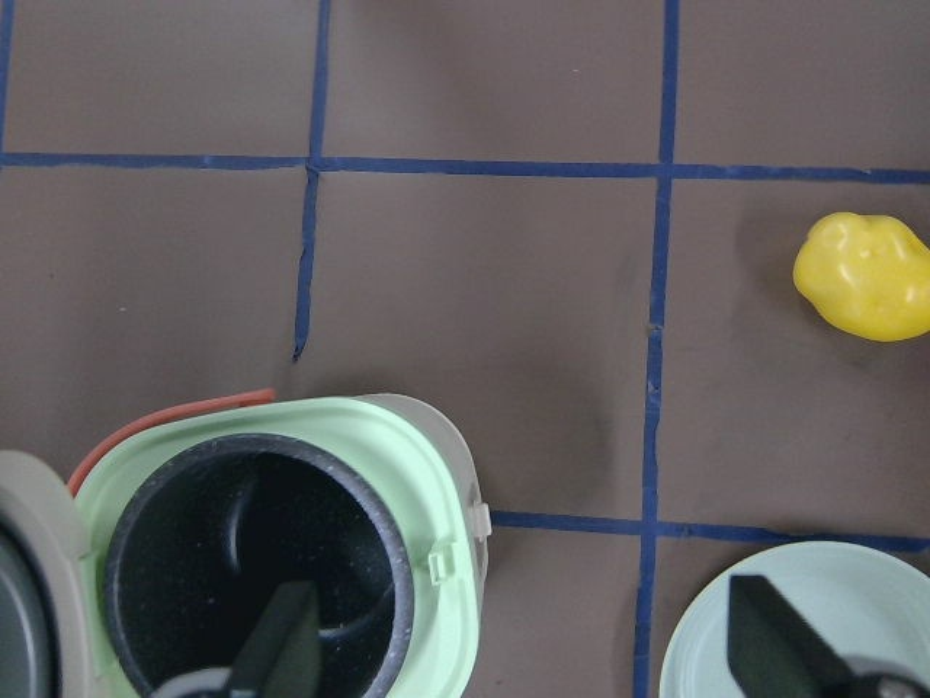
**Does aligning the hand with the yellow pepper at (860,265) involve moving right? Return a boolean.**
true

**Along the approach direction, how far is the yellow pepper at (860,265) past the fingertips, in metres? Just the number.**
0.241

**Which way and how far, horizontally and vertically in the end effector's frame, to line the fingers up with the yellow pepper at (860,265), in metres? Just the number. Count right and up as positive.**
0.218, 0.085

